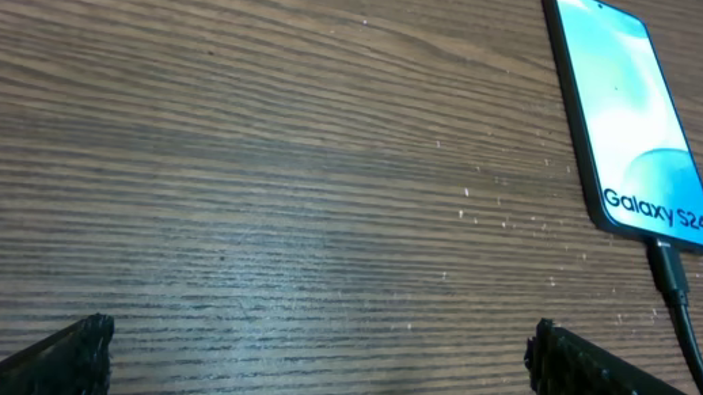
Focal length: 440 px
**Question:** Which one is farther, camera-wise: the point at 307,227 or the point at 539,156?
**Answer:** point at 539,156

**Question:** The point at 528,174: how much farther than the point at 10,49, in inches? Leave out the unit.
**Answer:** 3

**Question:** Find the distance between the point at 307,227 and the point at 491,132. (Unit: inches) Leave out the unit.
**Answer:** 4

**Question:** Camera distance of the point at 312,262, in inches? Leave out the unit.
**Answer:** 6

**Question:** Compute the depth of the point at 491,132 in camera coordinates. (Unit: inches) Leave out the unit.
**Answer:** 8

